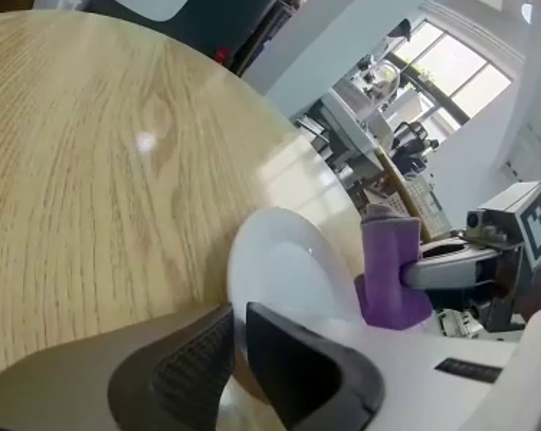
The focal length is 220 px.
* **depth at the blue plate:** Blue plate not visible.
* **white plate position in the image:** [282, 262]
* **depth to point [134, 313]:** 8.0 cm.
